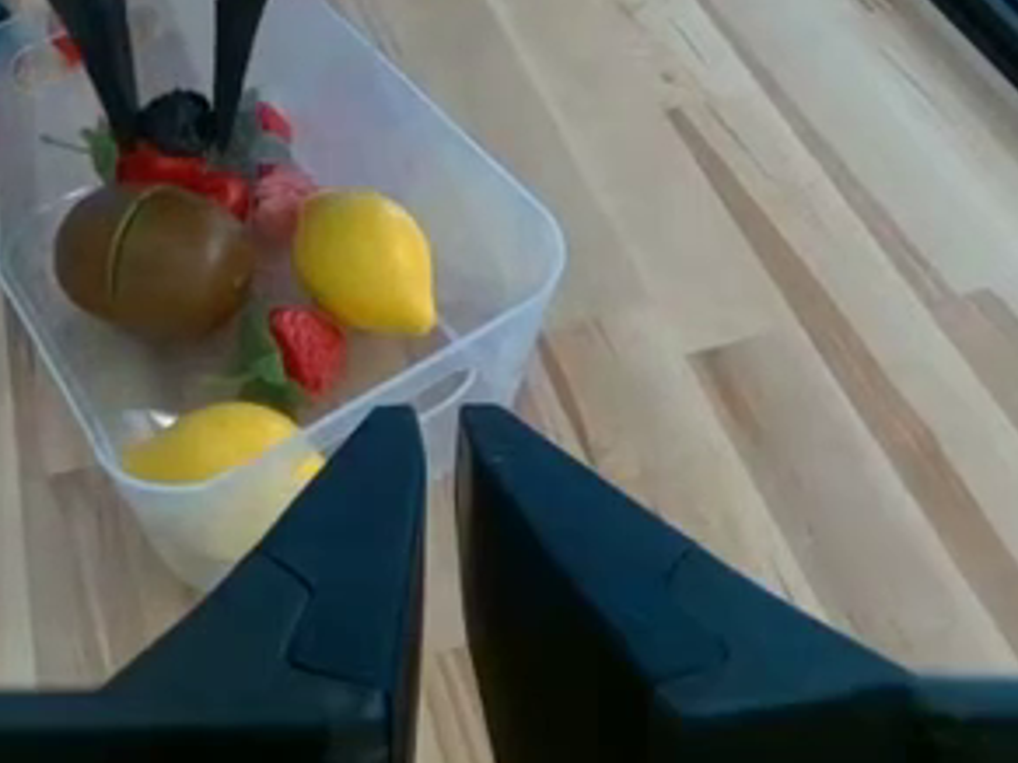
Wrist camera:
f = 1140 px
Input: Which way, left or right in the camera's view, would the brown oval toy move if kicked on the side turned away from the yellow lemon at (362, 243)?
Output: right
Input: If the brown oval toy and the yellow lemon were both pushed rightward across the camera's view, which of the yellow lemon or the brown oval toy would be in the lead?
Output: the yellow lemon
